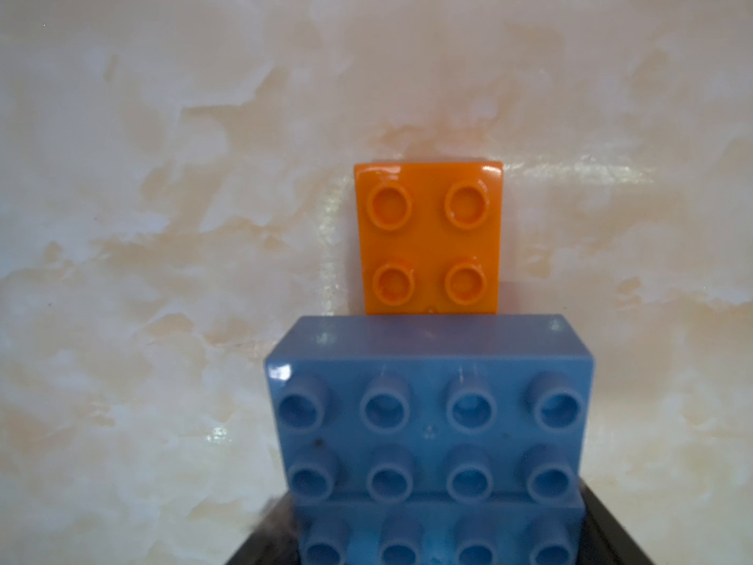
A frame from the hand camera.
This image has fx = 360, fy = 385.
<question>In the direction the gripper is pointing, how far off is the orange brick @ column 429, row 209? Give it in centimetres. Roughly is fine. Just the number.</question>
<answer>2</answer>
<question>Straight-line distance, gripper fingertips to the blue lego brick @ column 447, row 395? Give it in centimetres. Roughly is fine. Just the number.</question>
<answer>4</answer>
